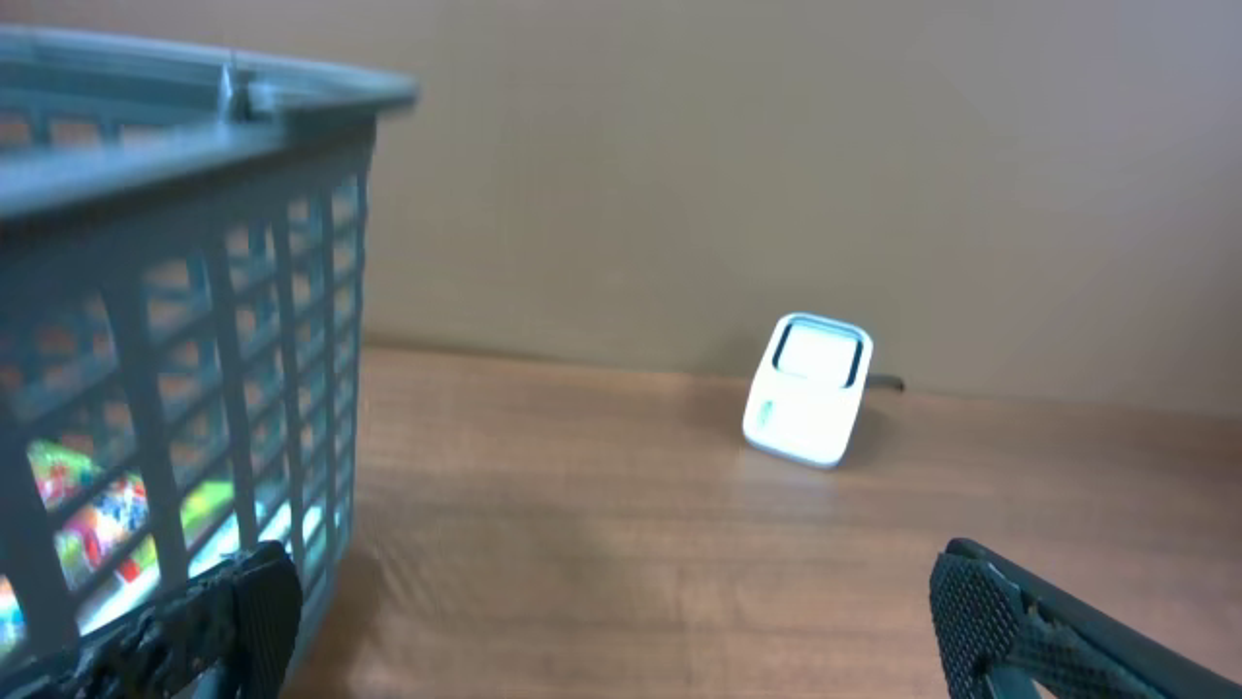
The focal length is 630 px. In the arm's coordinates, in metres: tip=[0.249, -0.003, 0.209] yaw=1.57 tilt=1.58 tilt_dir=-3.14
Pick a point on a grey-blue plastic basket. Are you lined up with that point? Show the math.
Grey-blue plastic basket: at (187, 148)
Spot straight below the gripper: below the picture
Gap right in the picture: about -0.108 m
Gap up in the picture: about 0.084 m
Picture right, in the arm's axes = (cos(yaw), sin(yaw)) = (cos(1.57), sin(1.57)) = (0.001, 1.000)
Picture up, in the arm's axes = (-sin(yaw), cos(yaw)) = (-1.000, 0.001)
Move = gap right * picture right + gap up * picture up = -0.108 * (0.001, 1.000) + 0.084 * (-1.000, 0.001) = (-0.084, -0.108) m
New position = tip + move = (0.249, -0.003) + (-0.084, -0.108) = (0.165, -0.111) m
Length of the move = sqrt((-0.084)^2 + (-0.108)^2) = 0.137 m
Lined up (within 0.02 m)? 0.137 >= 0.02, so no
